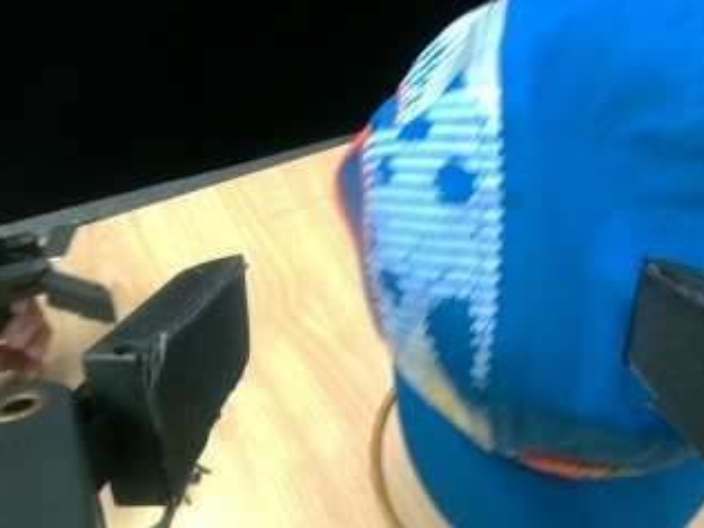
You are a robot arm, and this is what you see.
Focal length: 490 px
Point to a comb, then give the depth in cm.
not found

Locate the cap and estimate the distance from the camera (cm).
(x=629, y=219), 11.1 cm

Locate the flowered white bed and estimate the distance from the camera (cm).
not in view

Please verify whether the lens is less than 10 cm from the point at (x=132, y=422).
yes

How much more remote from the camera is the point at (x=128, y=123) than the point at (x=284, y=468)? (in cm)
about 89.0 cm

